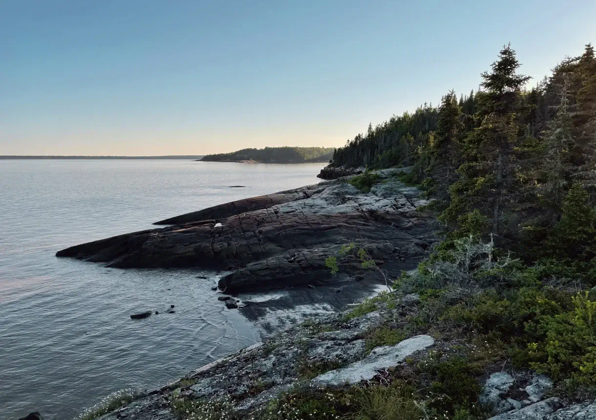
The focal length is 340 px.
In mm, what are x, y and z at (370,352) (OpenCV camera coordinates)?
(2169, 4301, 10141)

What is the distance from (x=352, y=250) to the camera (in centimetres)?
3197

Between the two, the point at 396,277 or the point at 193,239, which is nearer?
the point at 396,277

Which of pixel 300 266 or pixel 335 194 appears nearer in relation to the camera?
pixel 300 266

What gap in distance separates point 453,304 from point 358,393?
523 cm

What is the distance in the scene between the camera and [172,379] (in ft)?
52.3

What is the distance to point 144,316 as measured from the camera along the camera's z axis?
74.8ft

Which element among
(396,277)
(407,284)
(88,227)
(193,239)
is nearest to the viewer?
(407,284)

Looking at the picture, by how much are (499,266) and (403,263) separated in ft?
61.0

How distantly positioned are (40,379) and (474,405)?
1906 centimetres

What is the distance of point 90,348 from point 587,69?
42578 mm

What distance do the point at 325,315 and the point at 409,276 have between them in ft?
21.3

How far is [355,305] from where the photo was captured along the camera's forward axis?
19562mm

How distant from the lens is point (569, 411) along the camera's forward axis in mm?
5957

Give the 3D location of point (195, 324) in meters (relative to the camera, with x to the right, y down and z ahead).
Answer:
(-6.65, 7.44, 21.88)

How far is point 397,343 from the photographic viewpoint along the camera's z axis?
33.2 feet

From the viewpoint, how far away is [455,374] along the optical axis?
25.4ft

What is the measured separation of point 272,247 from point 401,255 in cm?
1269

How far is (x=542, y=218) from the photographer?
728 inches

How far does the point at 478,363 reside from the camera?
7816 mm

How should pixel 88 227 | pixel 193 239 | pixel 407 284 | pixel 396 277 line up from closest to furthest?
pixel 407 284 → pixel 396 277 → pixel 193 239 → pixel 88 227

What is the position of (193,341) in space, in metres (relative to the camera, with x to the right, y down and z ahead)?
(-6.12, 7.69, 19.67)
